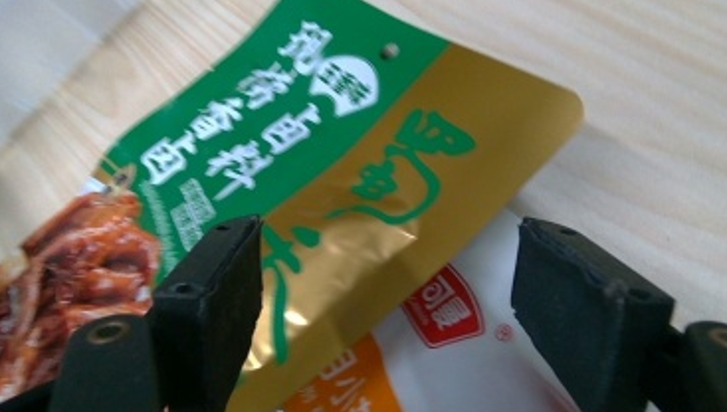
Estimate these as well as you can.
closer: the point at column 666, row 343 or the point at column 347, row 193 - the point at column 666, row 343
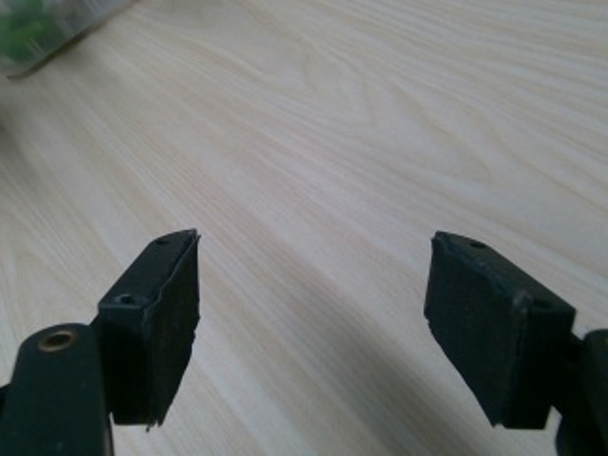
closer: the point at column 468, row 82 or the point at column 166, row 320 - the point at column 166, row 320
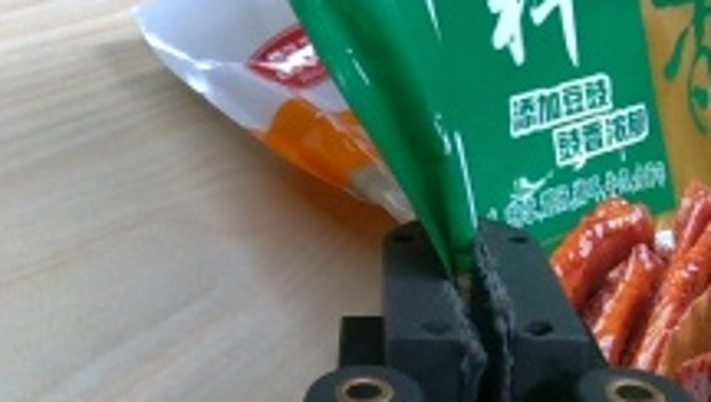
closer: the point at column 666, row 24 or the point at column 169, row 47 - the point at column 666, row 24
